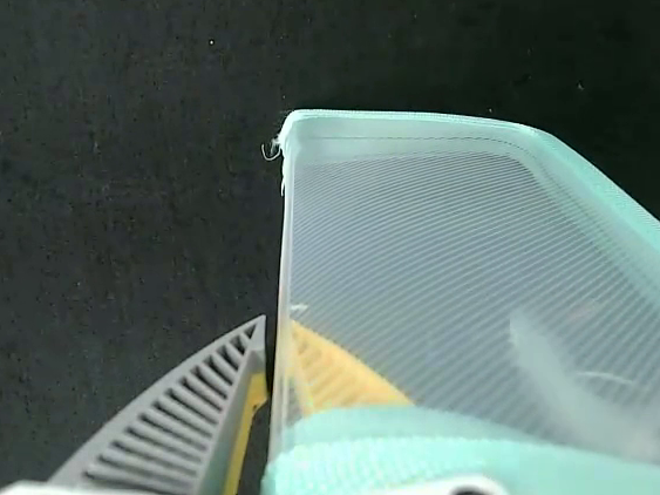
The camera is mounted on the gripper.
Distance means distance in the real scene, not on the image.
Q: distance between point (18, 12) and point (203, 14)? Reply in plain English.

The distance is about 8.7 cm.

What depth does the camera see point (52, 249) at? Reply in plain English.

I'd say 25.7 cm.

From this vantage point, how far off is point (616, 130)? Reply in plain English.

I'd say 25.5 cm.

What's the range from the camera to point (624, 119)? Reply in plain English.

Estimated at 25.4 cm.

